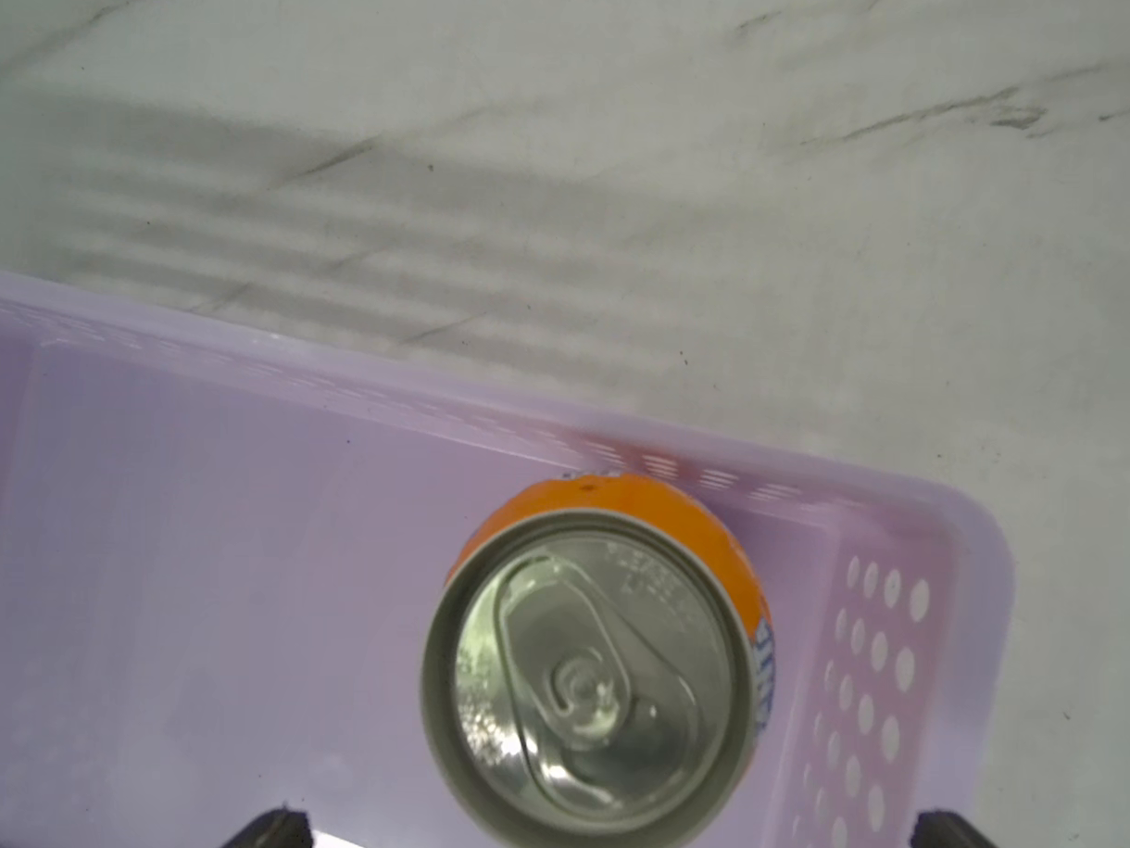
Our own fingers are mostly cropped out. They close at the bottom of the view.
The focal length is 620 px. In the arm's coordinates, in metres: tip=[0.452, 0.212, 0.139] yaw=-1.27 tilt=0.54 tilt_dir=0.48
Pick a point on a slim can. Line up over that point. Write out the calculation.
Slim can: at (600, 650)
Where the gripper would land: (619, 830)
Offset right in the picture ≈ -0.003 m
Offset up in the picture ≈ 0.027 m
Picture right, in the arm's axes = (cos(yaw), sin(yaw)) = (cos(-1.27), sin(-1.27)) = (0.296, -0.955)
Picture up, in the arm's axes = (-sin(yaw), cos(yaw)) = (0.955, 0.296)
Move = offset right × picture right + offset up × picture up = -0.003 × (0.296, -0.955) + 0.027 × (0.955, 0.296) = (0.025, 0.011) m
New position = tip + move = (0.452, 0.212) + (0.025, 0.011) = (0.477, 0.223) m
Length of the move = √(0.025² + 0.011²) = 0.027 m
Lined up before moving (within 0.02 m)? 0.027 ≥ 0.02, so no
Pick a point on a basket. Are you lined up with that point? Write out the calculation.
Basket: at (106, 526)
Where the gripper would land: (619, 830)
Offset right in the picture ≈ -0.211 m
Offset up in the picture ≈ 0.046 m
Picture right, in the arm's axes = (cos(yaw), sin(yaw)) = (cos(-1.27), sin(-1.27)) = (0.296, -0.955)
Picture up, in the arm's axes = (-sin(yaw), cos(yaw)) = (0.955, 0.296)
Move = offset right × picture right + offset up × picture up = -0.211 × (0.296, -0.955) + 0.046 × (0.955, 0.296) = (-0.019, 0.215) m
New position = tip + move = (0.452, 0.212) + (-0.019, 0.215) = (0.433, 0.427) m
Length of the move = √((-0.019)² + 0.215²) = 0.216 m
Lined up (within 0.02 m)? 0.216 ≥ 0.02, so no
